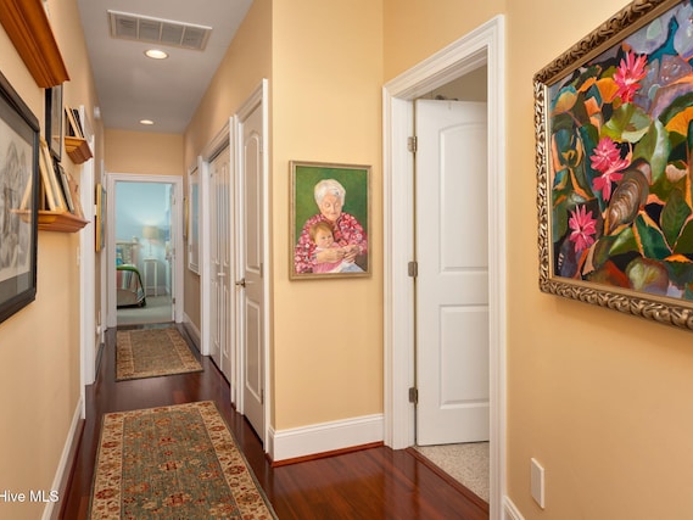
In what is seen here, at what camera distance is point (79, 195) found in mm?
3071

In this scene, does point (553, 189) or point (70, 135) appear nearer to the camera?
point (553, 189)

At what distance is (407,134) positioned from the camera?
8.92ft

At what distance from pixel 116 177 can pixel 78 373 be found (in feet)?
13.1

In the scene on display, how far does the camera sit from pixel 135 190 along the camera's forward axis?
32.7 feet

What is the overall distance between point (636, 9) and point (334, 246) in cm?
181

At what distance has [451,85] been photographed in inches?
120

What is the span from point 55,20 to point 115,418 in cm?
241

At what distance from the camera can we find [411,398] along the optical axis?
2773 mm

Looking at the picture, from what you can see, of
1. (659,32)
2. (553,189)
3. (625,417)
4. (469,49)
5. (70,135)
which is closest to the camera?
(659,32)

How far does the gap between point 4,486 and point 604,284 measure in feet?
5.54

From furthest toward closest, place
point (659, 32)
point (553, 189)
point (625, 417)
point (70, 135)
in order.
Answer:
point (70, 135) > point (553, 189) > point (625, 417) > point (659, 32)

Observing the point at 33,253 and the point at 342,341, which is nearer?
the point at 33,253

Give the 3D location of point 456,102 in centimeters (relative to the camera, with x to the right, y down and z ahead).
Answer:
(63, -91, 278)

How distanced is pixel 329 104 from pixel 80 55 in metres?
1.88

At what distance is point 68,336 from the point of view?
8.47 ft

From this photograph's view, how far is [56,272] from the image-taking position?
2218 millimetres

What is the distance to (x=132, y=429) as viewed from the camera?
302 centimetres

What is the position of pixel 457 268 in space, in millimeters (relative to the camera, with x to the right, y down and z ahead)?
(639, 49, 2782)

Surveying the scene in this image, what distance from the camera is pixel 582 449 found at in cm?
145

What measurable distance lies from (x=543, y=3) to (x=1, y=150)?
5.40 ft

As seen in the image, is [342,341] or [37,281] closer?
[37,281]

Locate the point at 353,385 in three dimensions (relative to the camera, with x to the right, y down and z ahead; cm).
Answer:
(4, 72, 277)
